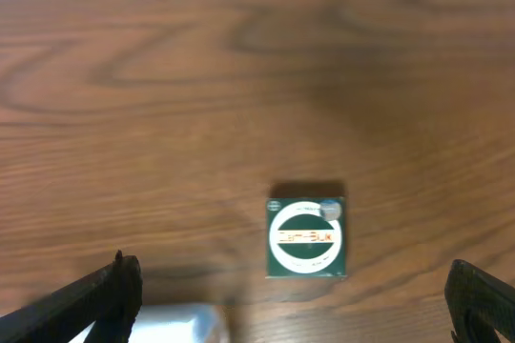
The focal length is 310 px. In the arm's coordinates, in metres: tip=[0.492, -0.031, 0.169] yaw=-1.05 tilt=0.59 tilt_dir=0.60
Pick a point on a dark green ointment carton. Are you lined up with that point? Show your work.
Dark green ointment carton: at (305, 219)
Spot straight below the gripper: (303, 244)
Gap right in the image ≈ 0.003 m
Gap up in the image ≈ 0.020 m
Image right, in the arm's axes = (cos(yaw), sin(yaw)) = (cos(-1.05), sin(-1.05)) = (0.498, -0.867)
Image up, in the arm's axes = (-sin(yaw), cos(yaw)) = (0.867, 0.498)
Move = gap right * image right + gap up * image up = 0.003 * (0.498, -0.867) + 0.020 * (0.867, 0.498) = (0.019, 0.007) m
New position = tip + move = (0.492, -0.031) + (0.019, 0.007) = (0.511, -0.024) m
Distance to move = sqrt(0.019^2 + 0.007^2) = 0.02025 m
Lined up (within 0.02 m)? 0.02025 >= 0.02, so no
